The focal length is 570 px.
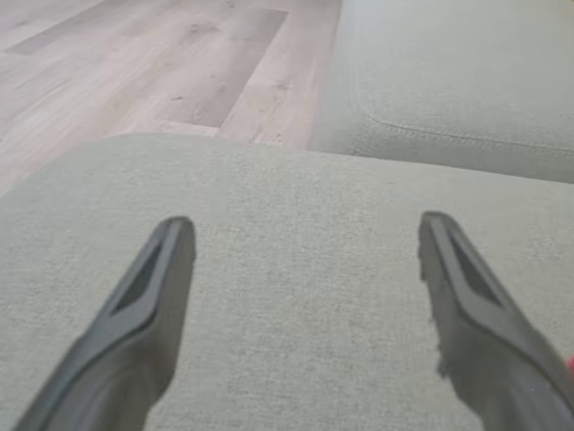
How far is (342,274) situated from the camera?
32.5 cm

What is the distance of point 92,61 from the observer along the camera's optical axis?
64.62 inches

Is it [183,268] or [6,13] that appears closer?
[183,268]

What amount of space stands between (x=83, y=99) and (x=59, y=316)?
1.23 meters

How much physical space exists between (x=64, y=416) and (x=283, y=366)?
8.18 inches

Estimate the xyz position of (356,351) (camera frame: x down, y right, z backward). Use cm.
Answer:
(6.5, 3.4, -27.6)

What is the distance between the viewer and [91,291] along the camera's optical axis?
0.31 meters

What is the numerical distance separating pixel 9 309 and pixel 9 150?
985 mm

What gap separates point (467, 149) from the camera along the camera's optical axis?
61.4 centimetres

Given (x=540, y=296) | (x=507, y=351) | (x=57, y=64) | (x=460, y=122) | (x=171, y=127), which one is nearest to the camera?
(x=507, y=351)

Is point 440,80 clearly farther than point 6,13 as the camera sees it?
No

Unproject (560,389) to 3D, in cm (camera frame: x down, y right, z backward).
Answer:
(2.1, 3.3, -6.8)

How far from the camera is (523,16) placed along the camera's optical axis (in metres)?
1.00

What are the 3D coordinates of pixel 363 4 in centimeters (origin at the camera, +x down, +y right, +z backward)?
(-42.3, 15.4, -110.9)

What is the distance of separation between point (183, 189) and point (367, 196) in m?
0.13

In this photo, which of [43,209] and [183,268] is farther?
[43,209]

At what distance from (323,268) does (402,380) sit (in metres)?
0.09

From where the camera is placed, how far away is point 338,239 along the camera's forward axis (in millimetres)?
354

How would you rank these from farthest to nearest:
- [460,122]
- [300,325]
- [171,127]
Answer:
[171,127], [460,122], [300,325]

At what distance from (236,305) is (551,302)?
0.17 m

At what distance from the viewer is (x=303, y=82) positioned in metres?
1.65

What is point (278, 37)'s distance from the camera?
2.03 m

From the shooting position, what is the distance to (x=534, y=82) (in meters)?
0.69
